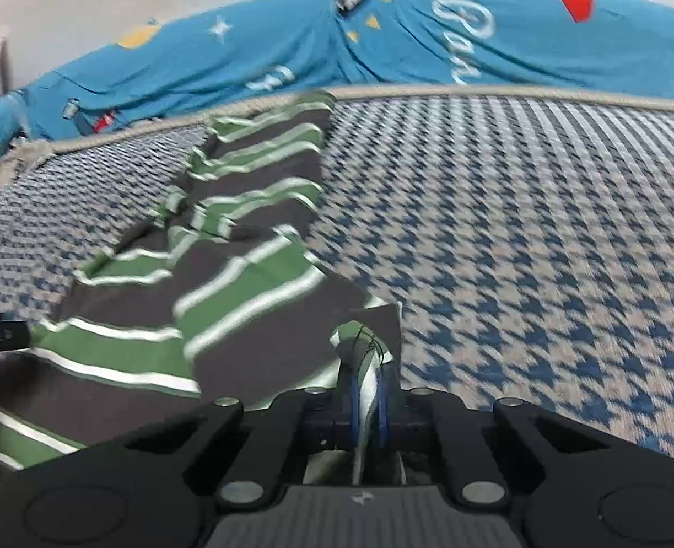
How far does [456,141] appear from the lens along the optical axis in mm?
369

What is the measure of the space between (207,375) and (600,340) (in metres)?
0.195

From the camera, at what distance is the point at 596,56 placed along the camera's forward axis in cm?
42.7

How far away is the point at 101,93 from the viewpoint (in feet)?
1.976

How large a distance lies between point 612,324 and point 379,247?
15.1cm

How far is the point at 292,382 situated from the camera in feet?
0.579

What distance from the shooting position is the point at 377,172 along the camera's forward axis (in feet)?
1.137

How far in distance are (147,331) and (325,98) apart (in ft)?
0.969

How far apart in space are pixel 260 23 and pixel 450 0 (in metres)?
0.273

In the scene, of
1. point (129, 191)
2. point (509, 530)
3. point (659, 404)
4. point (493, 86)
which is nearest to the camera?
point (509, 530)

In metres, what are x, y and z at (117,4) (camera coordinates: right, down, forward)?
(-0.429, -0.512, 0.576)

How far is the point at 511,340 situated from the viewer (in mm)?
186

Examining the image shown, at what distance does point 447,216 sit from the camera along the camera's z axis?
0.918 feet

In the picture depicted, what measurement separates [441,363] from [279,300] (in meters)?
0.087

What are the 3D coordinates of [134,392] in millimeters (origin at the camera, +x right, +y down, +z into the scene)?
(-107, 61, 191)

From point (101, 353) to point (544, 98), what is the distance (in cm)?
54.3

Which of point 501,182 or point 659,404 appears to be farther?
point 501,182

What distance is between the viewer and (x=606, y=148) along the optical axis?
330 millimetres

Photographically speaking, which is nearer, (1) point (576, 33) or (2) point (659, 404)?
(2) point (659, 404)

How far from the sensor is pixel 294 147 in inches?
13.99

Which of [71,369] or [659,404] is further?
[71,369]

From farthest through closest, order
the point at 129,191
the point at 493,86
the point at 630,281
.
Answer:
the point at 493,86
the point at 129,191
the point at 630,281

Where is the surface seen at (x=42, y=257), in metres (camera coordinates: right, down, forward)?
(-0.300, -0.017, 0.339)
